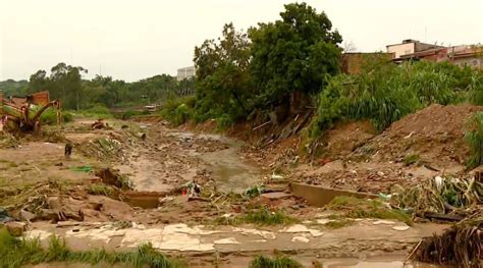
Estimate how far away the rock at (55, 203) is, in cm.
893.0
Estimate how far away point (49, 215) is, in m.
8.47
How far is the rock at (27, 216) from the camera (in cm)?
843.8
